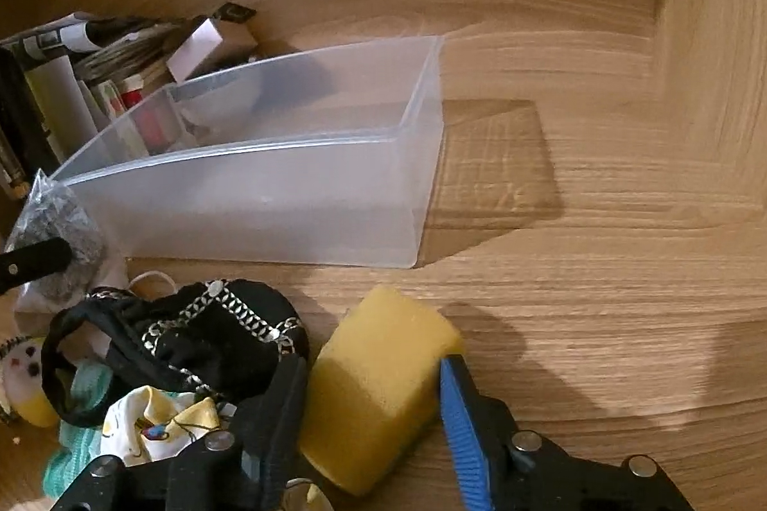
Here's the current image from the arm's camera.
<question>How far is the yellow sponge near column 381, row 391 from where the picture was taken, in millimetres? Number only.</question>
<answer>110</answer>
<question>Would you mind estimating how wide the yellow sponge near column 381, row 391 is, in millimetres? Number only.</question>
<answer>40</answer>
